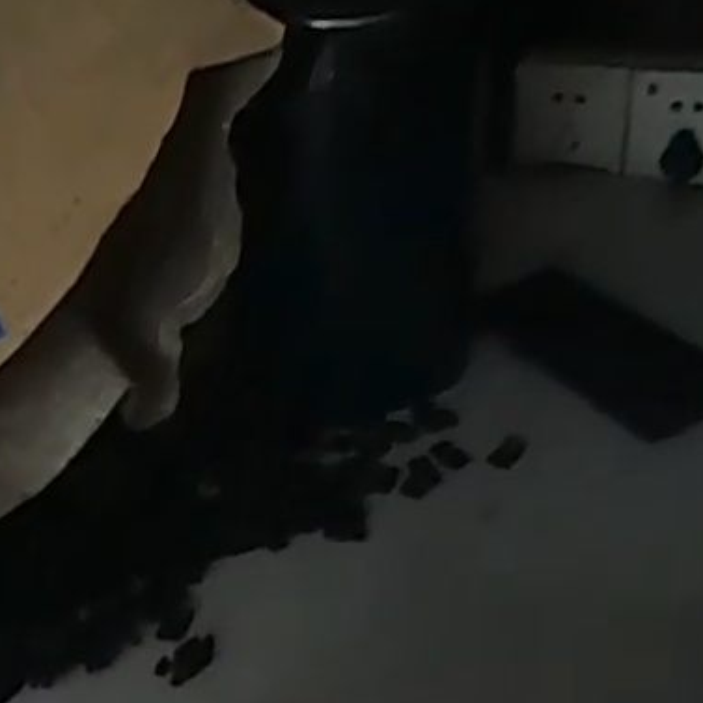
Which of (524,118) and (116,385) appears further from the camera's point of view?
(524,118)

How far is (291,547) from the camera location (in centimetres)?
59.4

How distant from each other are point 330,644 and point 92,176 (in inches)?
9.75

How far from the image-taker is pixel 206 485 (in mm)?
627

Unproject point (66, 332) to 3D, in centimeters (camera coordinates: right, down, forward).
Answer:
(-14.9, -1.0, 60.8)

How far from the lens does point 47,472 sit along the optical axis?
1.952ft

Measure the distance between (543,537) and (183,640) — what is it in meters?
0.186

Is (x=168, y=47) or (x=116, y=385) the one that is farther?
(x=116, y=385)

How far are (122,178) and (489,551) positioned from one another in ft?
0.830

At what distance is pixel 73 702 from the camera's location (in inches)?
20.78

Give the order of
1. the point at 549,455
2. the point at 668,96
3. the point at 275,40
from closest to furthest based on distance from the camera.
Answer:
the point at 275,40
the point at 549,455
the point at 668,96

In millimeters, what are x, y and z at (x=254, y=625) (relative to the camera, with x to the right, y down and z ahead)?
(-46, 130, 555)

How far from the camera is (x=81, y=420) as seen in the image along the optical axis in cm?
59.9

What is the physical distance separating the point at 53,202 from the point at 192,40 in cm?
9.9

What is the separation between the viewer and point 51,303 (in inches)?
20.51

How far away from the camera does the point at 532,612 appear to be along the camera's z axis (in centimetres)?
58.3

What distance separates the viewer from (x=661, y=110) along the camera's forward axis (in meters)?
0.898

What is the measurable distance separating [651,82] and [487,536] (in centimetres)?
44.6

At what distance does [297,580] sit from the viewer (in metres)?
0.576

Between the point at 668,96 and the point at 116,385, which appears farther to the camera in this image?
the point at 668,96

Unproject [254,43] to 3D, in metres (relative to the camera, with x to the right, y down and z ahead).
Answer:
(-0.042, -0.133, 0.509)

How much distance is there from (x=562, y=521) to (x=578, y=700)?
3.47 inches

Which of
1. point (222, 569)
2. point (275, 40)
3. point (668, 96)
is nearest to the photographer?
point (275, 40)
